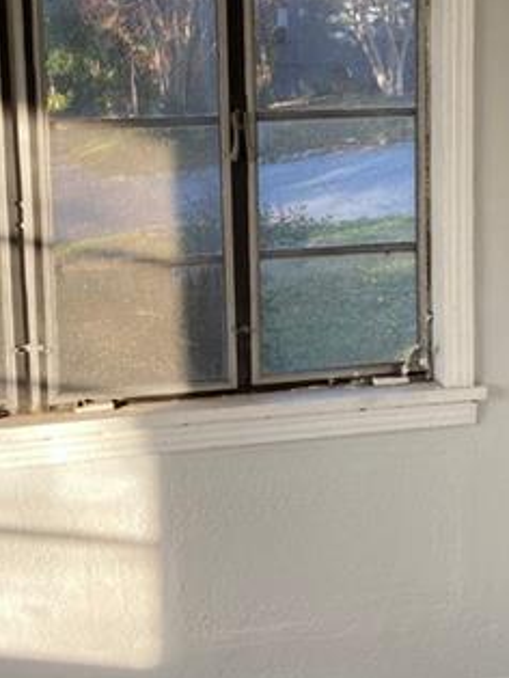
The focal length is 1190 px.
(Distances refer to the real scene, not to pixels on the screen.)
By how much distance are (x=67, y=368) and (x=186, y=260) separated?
1.11ft

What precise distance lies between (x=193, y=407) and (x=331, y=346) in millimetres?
341

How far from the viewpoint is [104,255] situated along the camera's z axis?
2.50 meters

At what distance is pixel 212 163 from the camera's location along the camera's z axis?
2.50m

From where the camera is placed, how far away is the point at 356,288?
104 inches

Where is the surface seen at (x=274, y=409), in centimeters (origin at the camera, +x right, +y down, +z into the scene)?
(4, 14, 257)

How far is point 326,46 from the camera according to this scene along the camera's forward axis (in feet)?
8.18

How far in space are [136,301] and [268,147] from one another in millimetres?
432

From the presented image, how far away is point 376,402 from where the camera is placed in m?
2.62

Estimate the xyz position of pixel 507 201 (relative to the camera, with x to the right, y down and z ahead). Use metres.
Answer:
(0.56, -0.30, 2.60)

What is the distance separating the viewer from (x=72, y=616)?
2.60 m

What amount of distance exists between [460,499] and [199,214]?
2.87ft

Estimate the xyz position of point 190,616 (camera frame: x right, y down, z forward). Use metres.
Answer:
(-0.14, 0.59, 2.66)

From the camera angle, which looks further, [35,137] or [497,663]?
[497,663]

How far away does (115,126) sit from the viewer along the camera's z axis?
2.44 meters

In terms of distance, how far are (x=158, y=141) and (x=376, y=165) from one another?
0.48 m

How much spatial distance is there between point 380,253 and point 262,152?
36 centimetres

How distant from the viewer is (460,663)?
282 centimetres

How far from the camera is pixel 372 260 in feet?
8.65
